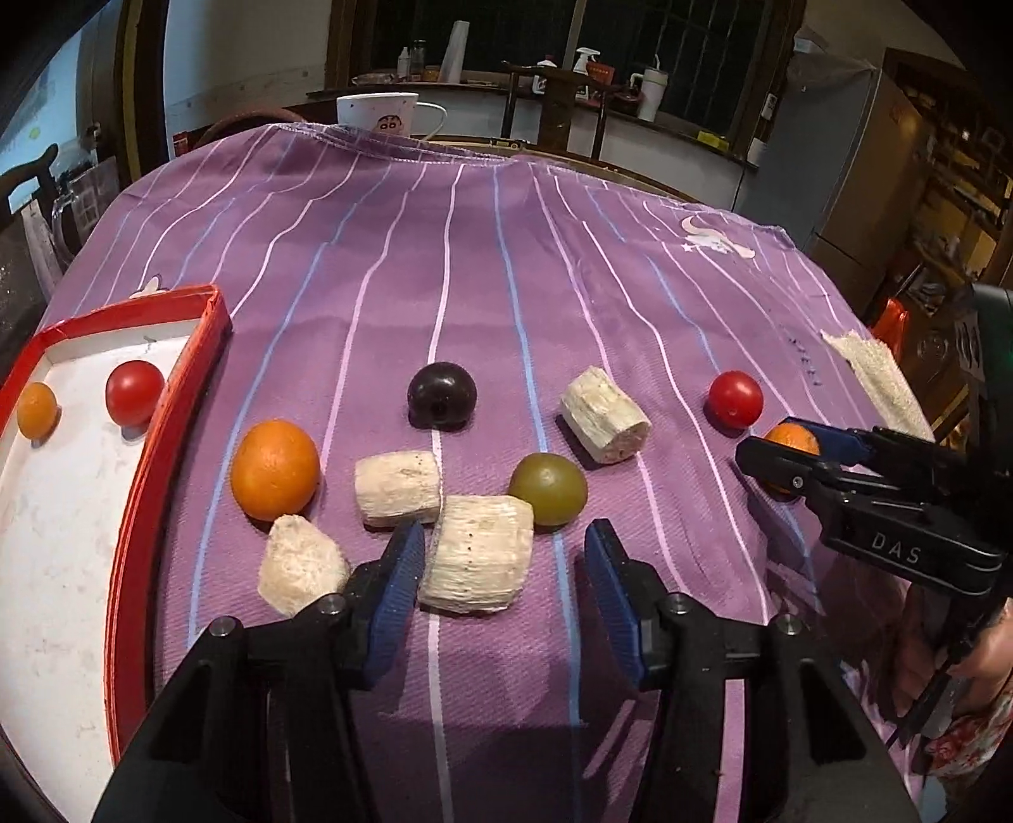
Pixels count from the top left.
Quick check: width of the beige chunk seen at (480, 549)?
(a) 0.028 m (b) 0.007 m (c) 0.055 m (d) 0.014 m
a
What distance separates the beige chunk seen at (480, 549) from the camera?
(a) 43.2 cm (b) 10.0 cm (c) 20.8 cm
b
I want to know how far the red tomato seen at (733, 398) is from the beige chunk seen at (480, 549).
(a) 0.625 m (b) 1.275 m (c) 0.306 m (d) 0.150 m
d
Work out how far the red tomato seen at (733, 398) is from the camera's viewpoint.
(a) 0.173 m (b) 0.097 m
a
